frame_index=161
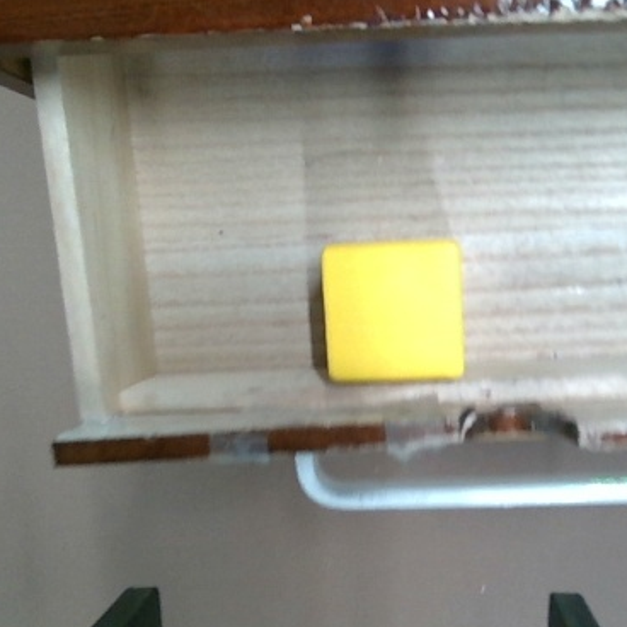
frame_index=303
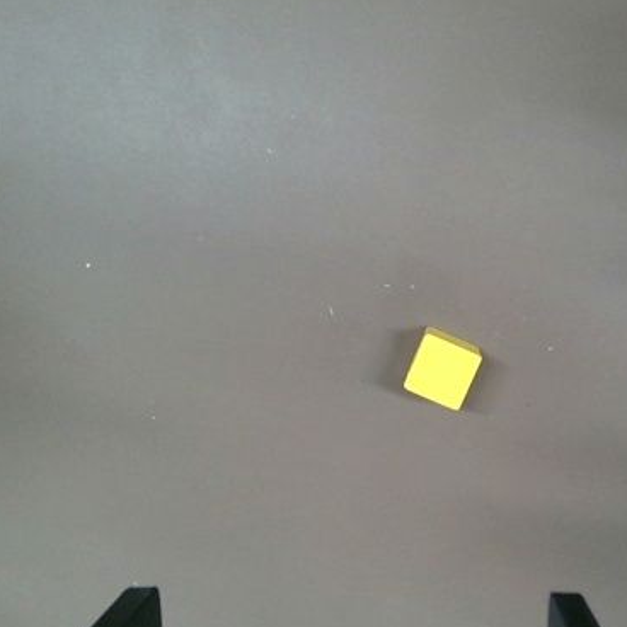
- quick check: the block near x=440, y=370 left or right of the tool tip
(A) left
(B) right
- (B)
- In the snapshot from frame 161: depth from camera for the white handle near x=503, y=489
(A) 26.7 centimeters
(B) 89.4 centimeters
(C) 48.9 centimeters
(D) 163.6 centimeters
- (A)
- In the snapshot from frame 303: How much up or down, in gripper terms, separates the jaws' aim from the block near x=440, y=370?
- up by 1.3 centimeters
